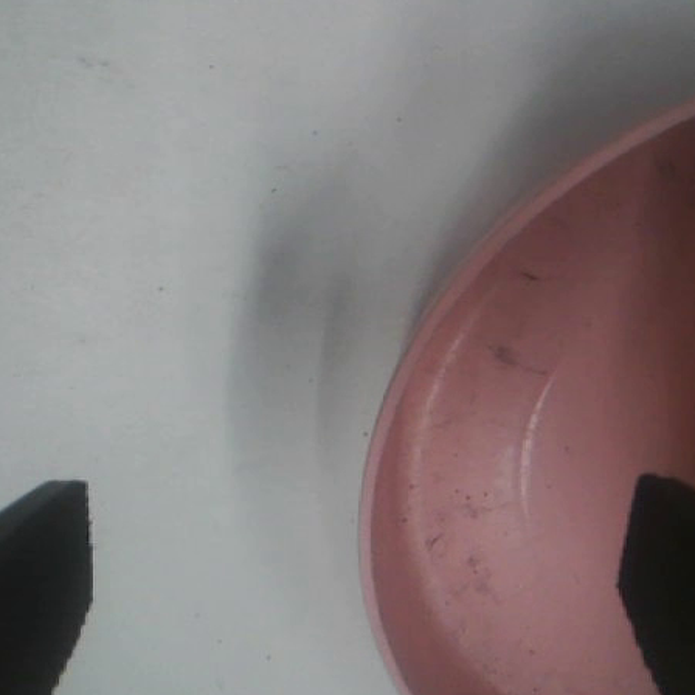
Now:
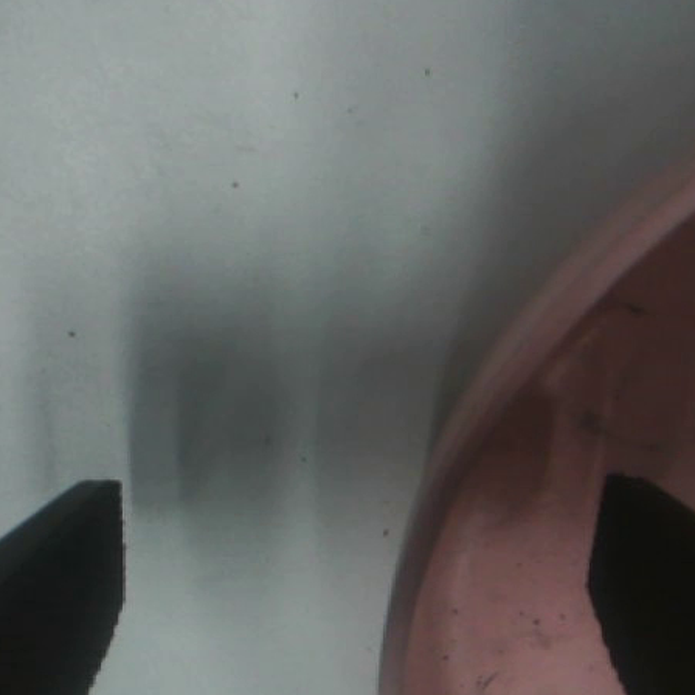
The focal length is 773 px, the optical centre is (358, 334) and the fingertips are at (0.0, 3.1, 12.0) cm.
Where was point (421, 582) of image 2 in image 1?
[386, 458]
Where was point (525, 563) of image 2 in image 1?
[459, 454]
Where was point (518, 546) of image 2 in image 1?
[455, 441]
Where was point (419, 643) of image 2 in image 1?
[385, 504]
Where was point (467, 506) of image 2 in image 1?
[419, 411]
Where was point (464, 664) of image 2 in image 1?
[417, 526]
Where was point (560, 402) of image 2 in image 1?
[481, 338]
